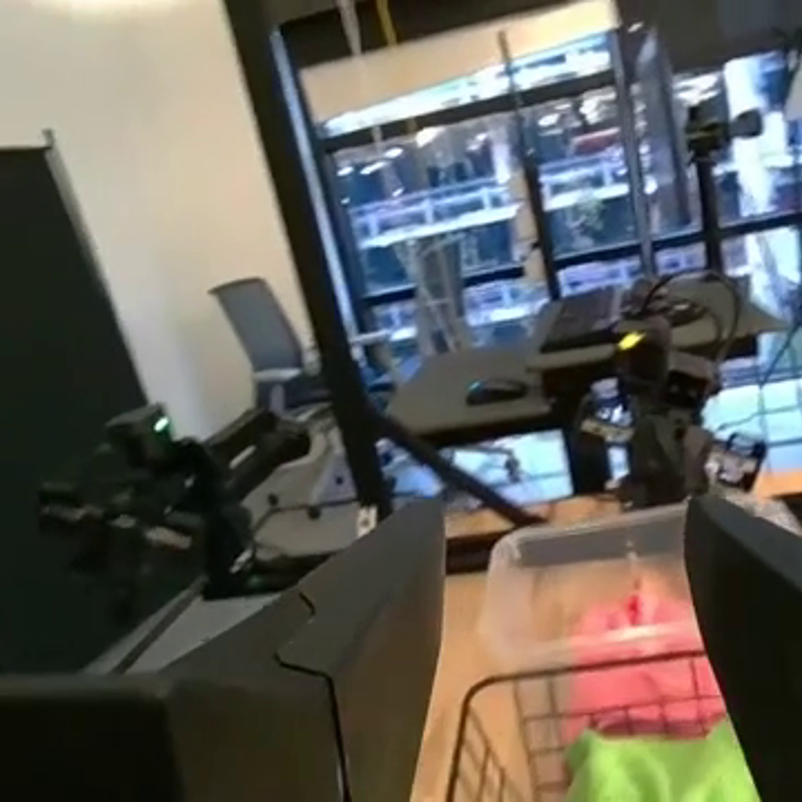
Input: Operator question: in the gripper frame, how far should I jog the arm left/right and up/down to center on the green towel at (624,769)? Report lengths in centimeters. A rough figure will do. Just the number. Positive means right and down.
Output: (6, 30)
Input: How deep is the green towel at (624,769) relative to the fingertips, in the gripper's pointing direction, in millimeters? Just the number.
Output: 228
